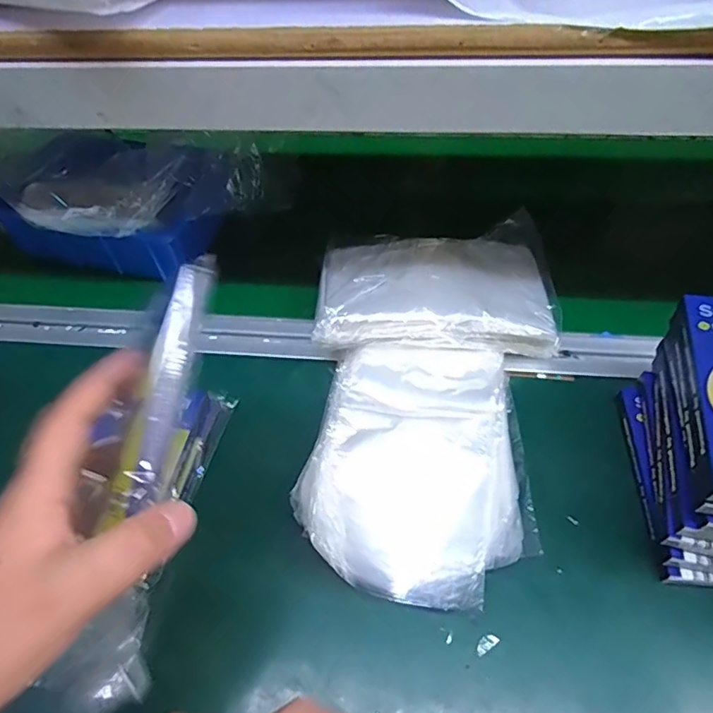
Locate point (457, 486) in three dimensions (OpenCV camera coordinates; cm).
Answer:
(6.5, 8.3, 34.0)

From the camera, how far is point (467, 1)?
27.5cm

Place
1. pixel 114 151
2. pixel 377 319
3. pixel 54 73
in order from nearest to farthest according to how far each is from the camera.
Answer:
pixel 54 73 < pixel 377 319 < pixel 114 151

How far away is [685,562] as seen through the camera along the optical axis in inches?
12.09

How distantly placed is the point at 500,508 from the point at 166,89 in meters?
0.323

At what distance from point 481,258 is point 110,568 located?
0.369 meters

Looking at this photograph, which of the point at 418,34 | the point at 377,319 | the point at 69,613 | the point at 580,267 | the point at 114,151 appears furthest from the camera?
the point at 580,267

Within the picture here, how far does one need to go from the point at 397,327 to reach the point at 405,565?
166mm

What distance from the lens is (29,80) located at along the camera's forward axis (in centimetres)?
31.1

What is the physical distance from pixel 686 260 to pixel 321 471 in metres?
0.733

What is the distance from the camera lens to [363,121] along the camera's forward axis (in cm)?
31.5

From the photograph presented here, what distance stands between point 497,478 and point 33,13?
0.381 m

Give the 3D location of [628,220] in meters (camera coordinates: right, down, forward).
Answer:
(0.415, -0.207, 0.809)

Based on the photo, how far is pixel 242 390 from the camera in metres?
0.440

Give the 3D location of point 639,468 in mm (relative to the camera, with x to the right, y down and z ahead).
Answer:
(190, 75, 355)

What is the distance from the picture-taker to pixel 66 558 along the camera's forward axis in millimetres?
199

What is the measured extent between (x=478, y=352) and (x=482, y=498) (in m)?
0.122

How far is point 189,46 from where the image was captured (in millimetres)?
292

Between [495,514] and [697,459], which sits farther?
[495,514]

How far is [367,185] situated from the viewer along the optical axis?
0.830 metres

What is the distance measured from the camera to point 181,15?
0.302 m

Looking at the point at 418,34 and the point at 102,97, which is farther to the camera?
the point at 102,97

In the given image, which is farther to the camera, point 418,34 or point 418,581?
point 418,581
